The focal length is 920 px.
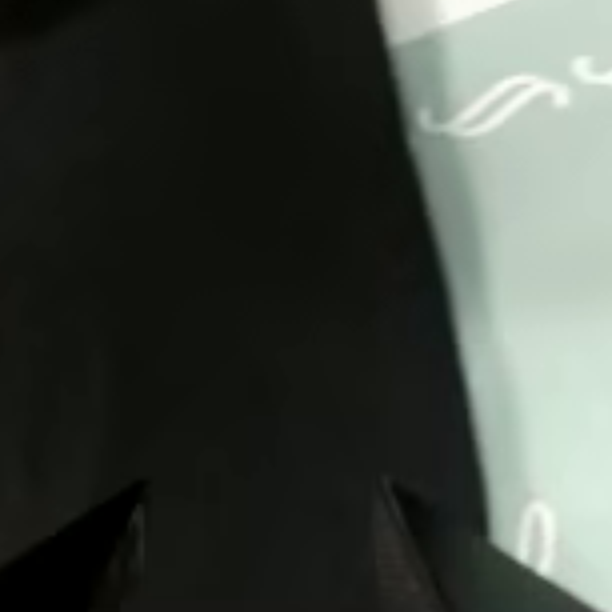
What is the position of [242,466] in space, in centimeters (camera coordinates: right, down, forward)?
(-1.8, 4.5, 25.4)

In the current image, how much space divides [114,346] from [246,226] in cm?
6.5

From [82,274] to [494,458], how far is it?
13.7cm

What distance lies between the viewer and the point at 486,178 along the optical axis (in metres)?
0.20

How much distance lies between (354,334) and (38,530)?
14.3 cm

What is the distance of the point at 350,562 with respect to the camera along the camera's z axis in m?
0.24

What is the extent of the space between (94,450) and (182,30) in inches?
5.14

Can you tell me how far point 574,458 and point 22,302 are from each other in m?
0.18

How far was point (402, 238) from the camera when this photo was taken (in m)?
0.22

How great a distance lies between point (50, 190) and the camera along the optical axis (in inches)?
11.04

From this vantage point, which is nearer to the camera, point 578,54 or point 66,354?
point 578,54

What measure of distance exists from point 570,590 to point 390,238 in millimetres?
95

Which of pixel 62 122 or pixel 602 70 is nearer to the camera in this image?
pixel 602 70

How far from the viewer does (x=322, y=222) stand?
230 millimetres

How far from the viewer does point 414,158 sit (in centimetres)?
21.2

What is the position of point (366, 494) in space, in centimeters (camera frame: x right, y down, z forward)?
(1.6, 4.9, 23.9)

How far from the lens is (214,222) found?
0.25 meters

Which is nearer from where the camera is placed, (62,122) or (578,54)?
(578,54)

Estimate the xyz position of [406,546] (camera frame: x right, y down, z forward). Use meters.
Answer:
(0.018, 0.044, 0.168)

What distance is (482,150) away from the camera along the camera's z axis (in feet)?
0.67

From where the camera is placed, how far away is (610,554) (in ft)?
0.70
